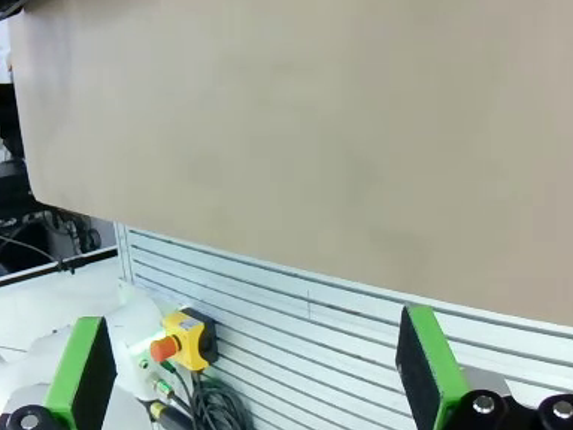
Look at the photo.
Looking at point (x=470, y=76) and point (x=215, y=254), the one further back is point (x=215, y=254).
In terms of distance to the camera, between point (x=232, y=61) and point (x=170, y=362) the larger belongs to point (x=170, y=362).
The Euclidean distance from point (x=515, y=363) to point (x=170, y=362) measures 24 in.
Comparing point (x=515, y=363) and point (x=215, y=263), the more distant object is point (x=215, y=263).
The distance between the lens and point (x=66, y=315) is 46 in.
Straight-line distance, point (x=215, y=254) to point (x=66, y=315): 21 in.
